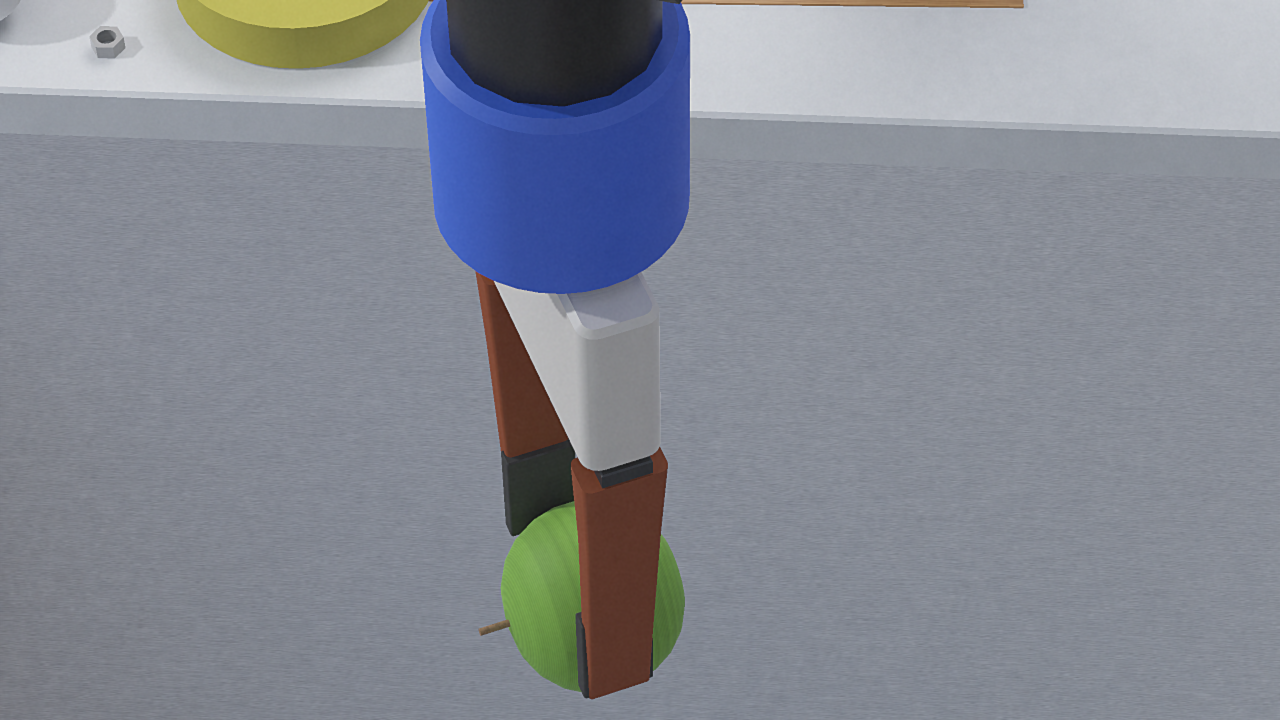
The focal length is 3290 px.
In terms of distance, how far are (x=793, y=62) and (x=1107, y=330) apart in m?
1.170

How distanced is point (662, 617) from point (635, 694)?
1276 millimetres

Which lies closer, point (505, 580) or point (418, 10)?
point (505, 580)

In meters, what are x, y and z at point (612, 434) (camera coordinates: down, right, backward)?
(0.021, -0.008, -0.930)

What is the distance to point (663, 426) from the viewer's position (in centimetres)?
247.3

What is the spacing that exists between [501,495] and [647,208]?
61.25 inches

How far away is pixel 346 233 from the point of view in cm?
260.1

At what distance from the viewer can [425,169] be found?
2.644 metres

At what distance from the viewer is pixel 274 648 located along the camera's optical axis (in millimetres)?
2348

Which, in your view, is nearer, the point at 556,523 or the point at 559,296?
the point at 559,296

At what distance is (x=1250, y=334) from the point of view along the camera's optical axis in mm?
2524

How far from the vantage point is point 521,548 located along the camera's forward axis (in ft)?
3.480

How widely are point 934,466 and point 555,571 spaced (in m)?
1.421

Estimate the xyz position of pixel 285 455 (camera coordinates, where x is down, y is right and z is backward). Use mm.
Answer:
(71, -265, -2460)

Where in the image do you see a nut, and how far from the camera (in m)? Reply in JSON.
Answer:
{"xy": [106, 36], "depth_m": 1.411}

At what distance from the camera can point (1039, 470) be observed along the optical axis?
2.443m

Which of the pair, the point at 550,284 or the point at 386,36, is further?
the point at 386,36

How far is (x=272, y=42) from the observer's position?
1.389 meters
